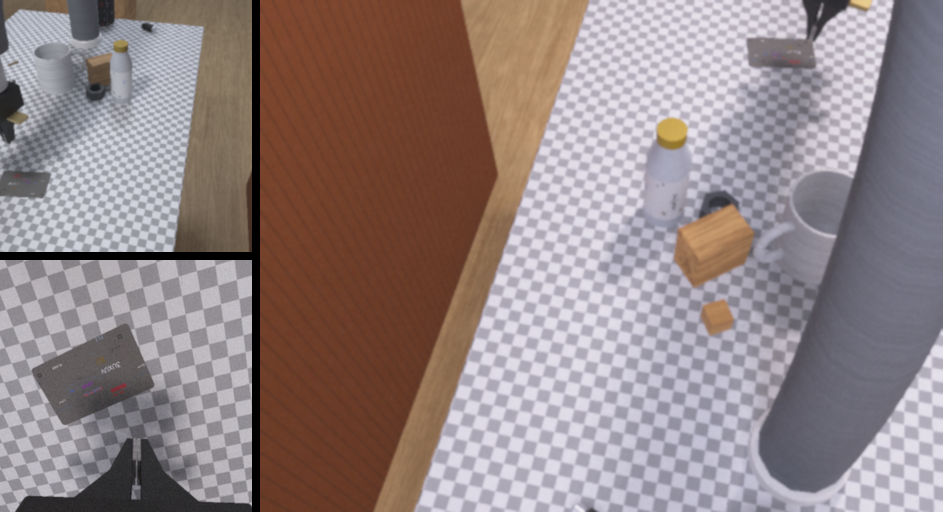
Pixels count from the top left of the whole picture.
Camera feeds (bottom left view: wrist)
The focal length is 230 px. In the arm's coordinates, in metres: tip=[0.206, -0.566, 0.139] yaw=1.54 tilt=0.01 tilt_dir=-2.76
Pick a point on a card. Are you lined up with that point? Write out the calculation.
Card: at (94, 375)
Where the gripper would land: (137, 410)
Offset right in the image ≈ -0.036 m
Offset up in the image ≈ 0.029 m
Image right, in the arm's axes = (cos(yaw), sin(yaw)) = (cos(1.54), sin(1.54)) = (0.031, 1.000)
Image up, in the arm's axes = (-sin(yaw), cos(yaw)) = (-1.000, 0.031)
Move = offset right * image right + offset up * image up = -0.036 * (0.031, 1.000) + 0.029 * (-1.000, 0.031) = (-0.030, -0.035) m
Goal = tip + move = (0.206, -0.566) + (-0.030, -0.035) = (0.176, -0.601) m
Length of the move = sqrt((-0.030)^2 + (-0.035)^2) = 0.046 m
Lined up (within 0.02 m)? 0.046 >= 0.02, so no
